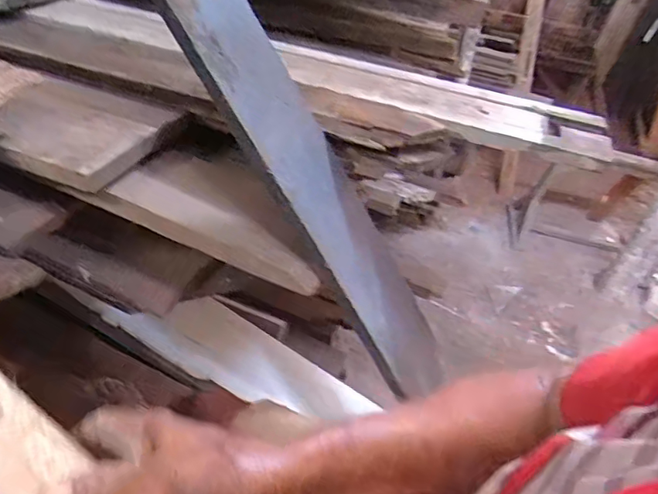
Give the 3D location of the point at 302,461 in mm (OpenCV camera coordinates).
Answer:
(-17, 125, 297)

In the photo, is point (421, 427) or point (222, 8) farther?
point (222, 8)

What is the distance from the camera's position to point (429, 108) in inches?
33.87

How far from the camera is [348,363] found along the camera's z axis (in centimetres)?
171.2

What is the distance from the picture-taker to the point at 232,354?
134.7 cm

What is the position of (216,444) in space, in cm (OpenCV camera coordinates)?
(-6.7, 11.5, 28.9)

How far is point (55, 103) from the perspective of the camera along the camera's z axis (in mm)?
822

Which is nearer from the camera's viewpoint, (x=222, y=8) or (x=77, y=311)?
(x=222, y=8)

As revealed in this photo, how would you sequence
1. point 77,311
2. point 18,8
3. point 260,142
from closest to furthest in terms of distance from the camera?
point 260,142, point 18,8, point 77,311

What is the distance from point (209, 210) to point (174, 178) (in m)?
0.111

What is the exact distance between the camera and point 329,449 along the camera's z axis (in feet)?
1.013

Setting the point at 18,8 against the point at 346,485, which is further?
the point at 18,8

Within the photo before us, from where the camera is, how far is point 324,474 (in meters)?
0.303

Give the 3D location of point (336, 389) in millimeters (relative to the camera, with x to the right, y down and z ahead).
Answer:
(17, 430, 1543)

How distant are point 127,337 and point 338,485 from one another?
1.091 m

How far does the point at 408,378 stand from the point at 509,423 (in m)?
0.437

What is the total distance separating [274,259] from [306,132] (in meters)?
0.205

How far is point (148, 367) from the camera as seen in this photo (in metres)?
1.286

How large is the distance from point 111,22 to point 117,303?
0.643 metres

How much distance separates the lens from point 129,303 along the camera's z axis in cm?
96.0

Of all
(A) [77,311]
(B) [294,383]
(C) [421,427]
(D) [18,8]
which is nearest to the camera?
(C) [421,427]

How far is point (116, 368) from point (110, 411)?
1.054 metres

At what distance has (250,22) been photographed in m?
0.693
